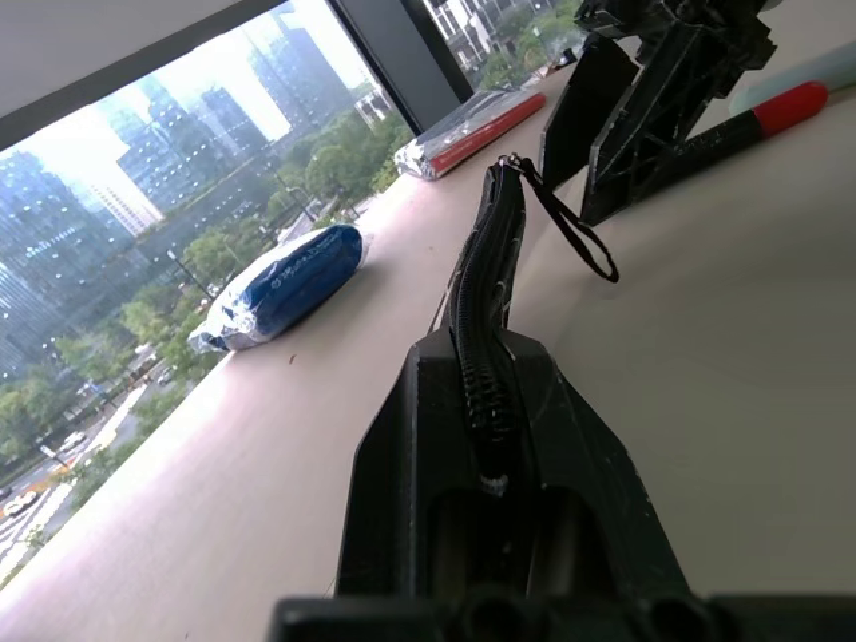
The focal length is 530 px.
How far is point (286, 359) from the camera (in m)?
0.441
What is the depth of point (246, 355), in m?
0.518
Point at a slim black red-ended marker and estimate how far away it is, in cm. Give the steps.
Position in the image: (773, 117)
Edge pixels: (726, 120), (740, 150)
Span in pixels = √((740 - 726)² + (150 - 120)²) = 33 px
Actual span ≈ 1.8 cm
Distance from the camera = focal length · actual span / span in pixels = 530 · 1.8 / 33 = 28.9 cm
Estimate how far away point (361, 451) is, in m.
0.066
